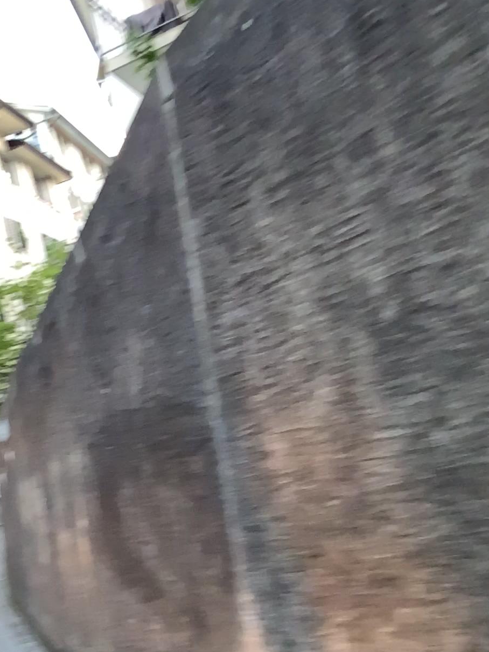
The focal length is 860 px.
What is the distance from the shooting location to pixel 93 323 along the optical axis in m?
4.45

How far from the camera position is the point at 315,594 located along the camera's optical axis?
2398 mm

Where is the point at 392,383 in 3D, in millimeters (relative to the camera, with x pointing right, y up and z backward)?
(365, -144, -2144)

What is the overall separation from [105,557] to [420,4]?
11.1ft

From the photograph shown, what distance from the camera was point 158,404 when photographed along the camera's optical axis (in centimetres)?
346

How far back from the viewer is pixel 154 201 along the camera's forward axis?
3.32 metres

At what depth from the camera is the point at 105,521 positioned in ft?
14.7

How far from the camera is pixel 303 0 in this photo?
7.98 feet

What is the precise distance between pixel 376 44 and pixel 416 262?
0.56 m

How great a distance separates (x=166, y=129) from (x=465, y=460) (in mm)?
1756

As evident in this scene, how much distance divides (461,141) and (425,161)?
115 millimetres

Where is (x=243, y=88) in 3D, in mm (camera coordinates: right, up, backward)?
(-6, 720, -2687)

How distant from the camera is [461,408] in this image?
196 centimetres

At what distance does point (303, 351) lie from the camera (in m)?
2.45

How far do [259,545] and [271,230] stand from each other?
3.17ft

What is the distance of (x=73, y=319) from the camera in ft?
16.3

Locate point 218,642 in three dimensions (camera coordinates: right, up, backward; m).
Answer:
(-0.09, -1.13, -3.00)

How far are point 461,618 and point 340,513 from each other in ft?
1.52
